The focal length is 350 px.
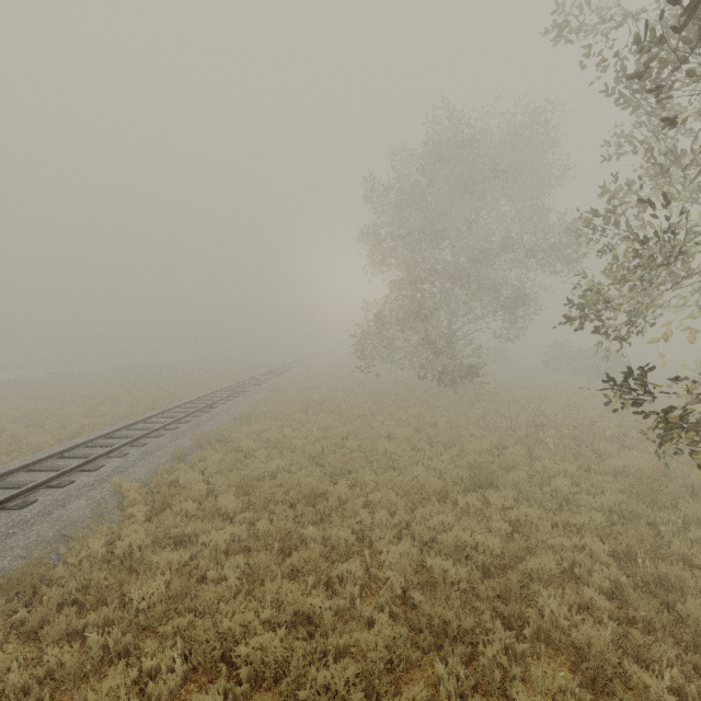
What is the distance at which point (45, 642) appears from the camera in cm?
468

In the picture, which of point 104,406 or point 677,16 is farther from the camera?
point 104,406

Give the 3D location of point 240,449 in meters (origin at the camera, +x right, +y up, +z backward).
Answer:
(-4.08, -3.67, -12.99)

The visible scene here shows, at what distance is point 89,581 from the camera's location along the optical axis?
19.9 feet

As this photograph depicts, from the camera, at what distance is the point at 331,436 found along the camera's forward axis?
1340 cm

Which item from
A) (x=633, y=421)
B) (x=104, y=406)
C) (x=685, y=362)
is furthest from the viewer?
(x=685, y=362)

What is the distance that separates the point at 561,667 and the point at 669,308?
6.45 meters

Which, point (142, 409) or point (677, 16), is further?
point (142, 409)

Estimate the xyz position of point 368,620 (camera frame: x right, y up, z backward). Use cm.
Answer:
(27, -404, -525)

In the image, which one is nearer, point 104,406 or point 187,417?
point 187,417

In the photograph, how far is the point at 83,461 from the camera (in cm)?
998

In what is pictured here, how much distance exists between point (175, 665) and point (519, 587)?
5.00 m

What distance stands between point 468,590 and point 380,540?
189 centimetres

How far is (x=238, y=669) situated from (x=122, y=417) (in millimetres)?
16777

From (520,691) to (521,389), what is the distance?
23538 mm

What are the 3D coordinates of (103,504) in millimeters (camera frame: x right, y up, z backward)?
(-5852, -3646, -8305)

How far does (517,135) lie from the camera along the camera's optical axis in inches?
813

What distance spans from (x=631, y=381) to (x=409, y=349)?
1846cm

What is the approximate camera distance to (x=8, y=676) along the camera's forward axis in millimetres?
4230

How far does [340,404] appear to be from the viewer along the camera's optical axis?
20.9 metres

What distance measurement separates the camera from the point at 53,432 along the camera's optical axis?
15602 mm

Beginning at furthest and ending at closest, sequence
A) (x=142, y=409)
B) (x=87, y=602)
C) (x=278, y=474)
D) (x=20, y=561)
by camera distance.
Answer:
(x=142, y=409) → (x=278, y=474) → (x=20, y=561) → (x=87, y=602)
